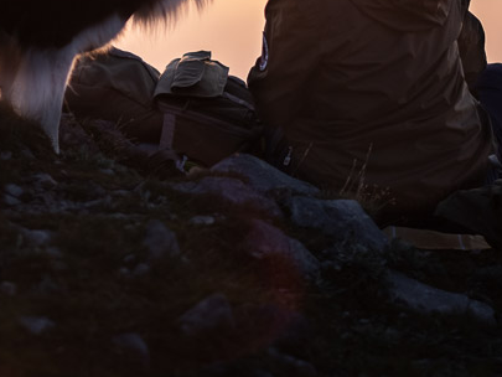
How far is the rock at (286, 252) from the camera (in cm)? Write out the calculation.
Opposite edges: (244, 235), (319, 267)
Real span ~ 36.8 cm
Apparent span = sqrt((319 - 244)**2 + (267 - 235)**2) = 82 px
Focal length ~ 1160 px
Distance = focal length * real span / apparent span = 1160 * 36.8 / 82 = 520.6 cm
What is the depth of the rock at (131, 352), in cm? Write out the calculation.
Opposite edges: (131, 332), (131, 371)
Real span ~ 13.7 cm
Apparent span = 371 - 332 = 39 px
Distance = focal length * real span / apparent span = 1160 * 13.7 / 39 = 407.5 cm
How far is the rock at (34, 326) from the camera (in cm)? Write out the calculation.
Opposite edges: (19, 323), (54, 324)
Real span ~ 12.6 cm
Apparent span = sqrt((54 - 19)**2 + (324 - 323)**2) = 35 px
Distance = focal length * real span / apparent span = 1160 * 12.6 / 35 = 417.6 cm
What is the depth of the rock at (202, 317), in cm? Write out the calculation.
Opposite edges: (178, 328), (231, 307)
Real span ~ 20.9 cm
Apparent span = sqrt((231 - 178)**2 + (328 - 307)**2) = 57 px
Distance = focal length * real span / apparent span = 1160 * 20.9 / 57 = 425.3 cm
